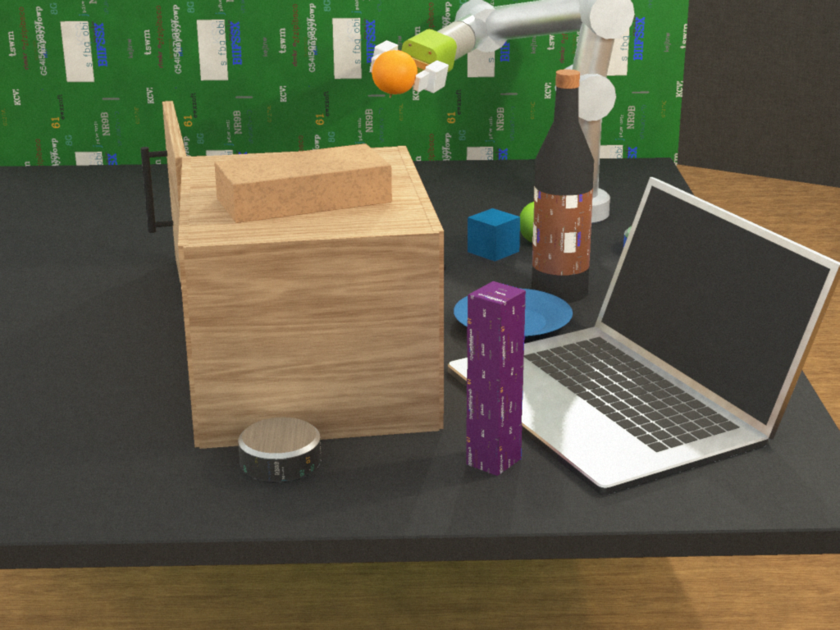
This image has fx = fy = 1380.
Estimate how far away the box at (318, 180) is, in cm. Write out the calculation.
True span ≈ 18.8 cm
Endpoints: (217, 193), (390, 172)
Apparent span = √((390 − 217)² + (193 − 172)²) = 174 px
Depth = focal length × true span ÷ apparent span = 1380 × 18.8 ÷ 174 = 149.1 cm
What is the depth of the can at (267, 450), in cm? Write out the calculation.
True span ≈ 8.3 cm
Endpoints: (239, 450), (320, 450)
Apparent span = 320 − 239 = 81 px
Depth = focal length × true span ÷ apparent span = 1380 × 8.3 ÷ 81 = 141.4 cm
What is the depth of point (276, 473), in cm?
140.9
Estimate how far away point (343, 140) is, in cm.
238.0
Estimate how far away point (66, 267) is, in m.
1.960
